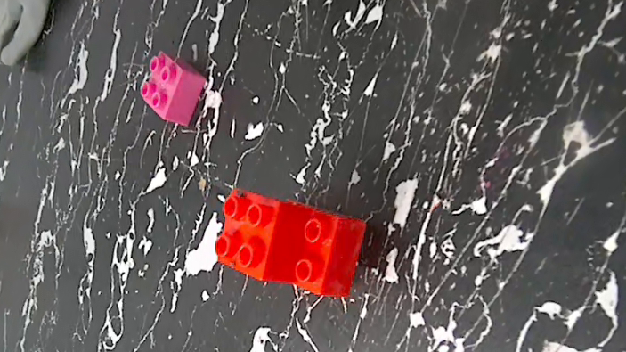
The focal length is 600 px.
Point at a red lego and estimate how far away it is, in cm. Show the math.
Location: (292, 244)
Edges: (224, 229), (357, 261)
Apparent size = √((357 - 224)² + (261 - 229)²) = 137 px
Actual size ≈ 5.9 cm
Depth = focal length · actual size / apparent size = 600 · 5.9 / 137 = 25.8 cm
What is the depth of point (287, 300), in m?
0.317
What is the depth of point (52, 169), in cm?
53.1
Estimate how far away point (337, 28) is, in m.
0.308
